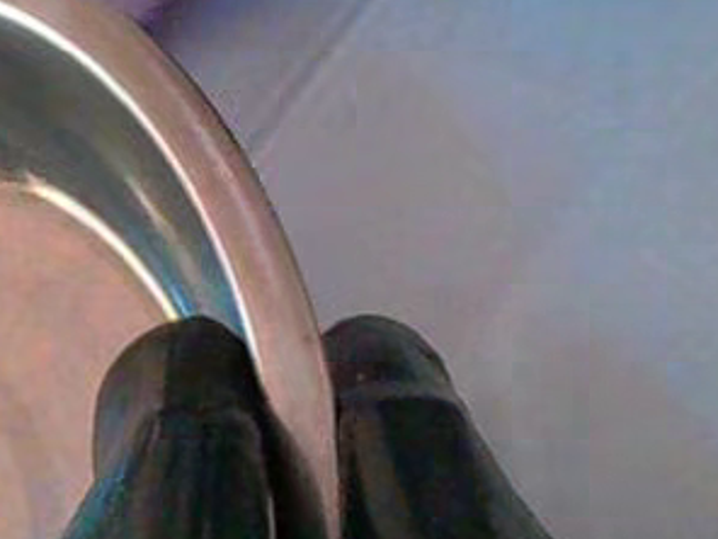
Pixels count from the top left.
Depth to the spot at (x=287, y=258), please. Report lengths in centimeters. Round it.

I'd estimate 8 cm.

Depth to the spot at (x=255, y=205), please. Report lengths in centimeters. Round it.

I'd estimate 8 cm.

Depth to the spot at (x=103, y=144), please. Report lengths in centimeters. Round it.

I'd estimate 11 cm.

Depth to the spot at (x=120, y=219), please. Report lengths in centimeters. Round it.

I'd estimate 12 cm.

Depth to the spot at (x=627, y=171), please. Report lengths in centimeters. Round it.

I'd estimate 14 cm.

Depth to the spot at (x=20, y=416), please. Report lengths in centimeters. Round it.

I'd estimate 12 cm.

